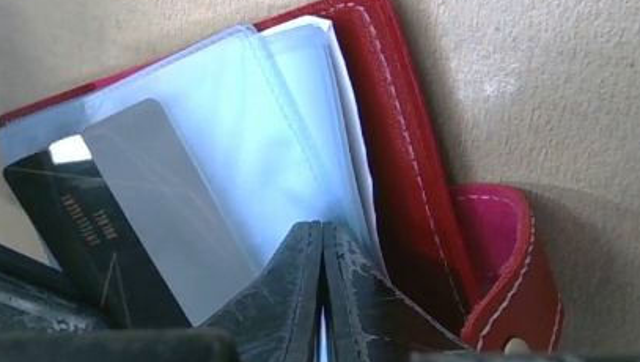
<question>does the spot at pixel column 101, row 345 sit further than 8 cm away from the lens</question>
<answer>nope</answer>
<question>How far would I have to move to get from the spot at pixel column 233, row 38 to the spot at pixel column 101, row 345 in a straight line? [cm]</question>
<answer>11.5 cm</answer>
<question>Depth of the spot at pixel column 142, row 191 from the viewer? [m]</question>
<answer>0.169 m</answer>
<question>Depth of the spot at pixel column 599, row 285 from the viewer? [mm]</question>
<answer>123 mm</answer>
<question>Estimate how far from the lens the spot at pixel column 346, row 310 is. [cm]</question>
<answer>9.3 cm</answer>
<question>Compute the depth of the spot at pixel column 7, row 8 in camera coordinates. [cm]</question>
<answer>20.4 cm</answer>
